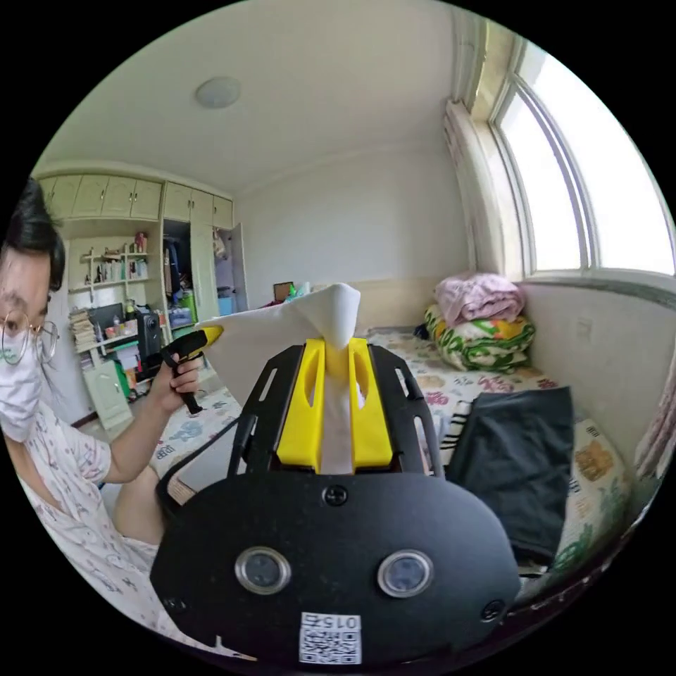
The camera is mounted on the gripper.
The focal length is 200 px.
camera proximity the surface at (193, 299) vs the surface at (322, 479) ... surface at (322, 479)
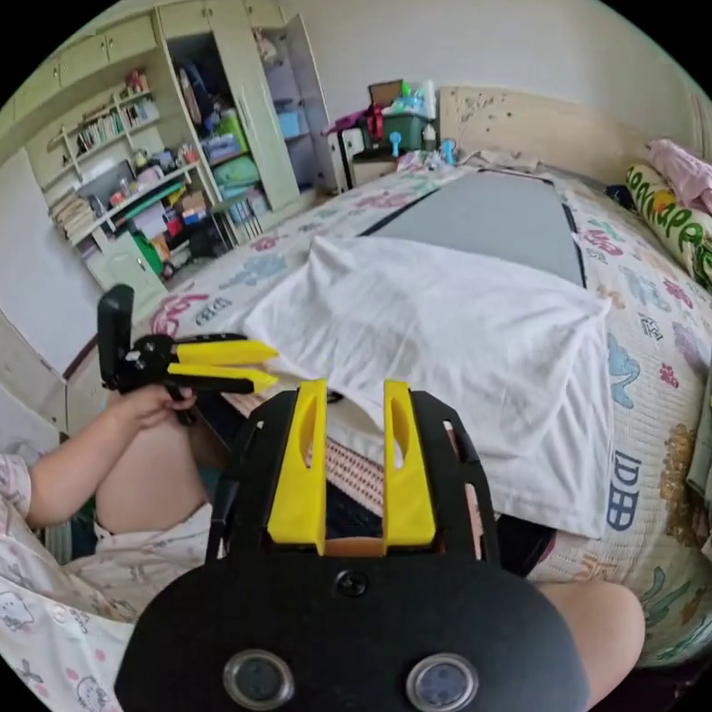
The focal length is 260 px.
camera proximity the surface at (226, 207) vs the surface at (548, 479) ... surface at (548, 479)
